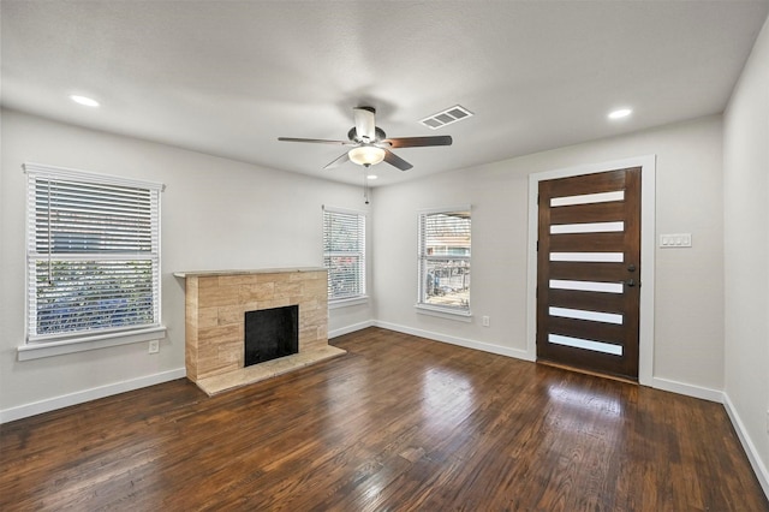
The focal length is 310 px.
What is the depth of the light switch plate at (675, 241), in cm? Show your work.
Edges: (658, 241), (692, 240)
Actual size ≈ 31.6 cm
Size in pixels = √((692 − 658)² + (241 − 240)²) = 34 px
Distance from the camera = focal length × actual size ÷ size in pixels = 310 × 31.6 ÷ 34 = 288.1 cm
